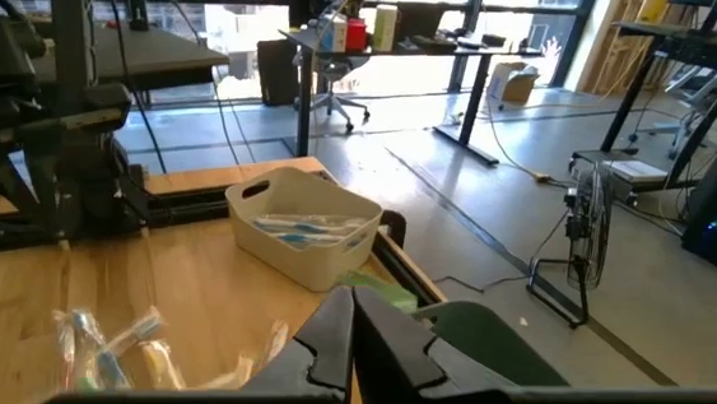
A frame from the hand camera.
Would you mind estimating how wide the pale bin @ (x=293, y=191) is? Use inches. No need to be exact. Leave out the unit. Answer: 9
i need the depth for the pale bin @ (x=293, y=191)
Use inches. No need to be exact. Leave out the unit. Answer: 26
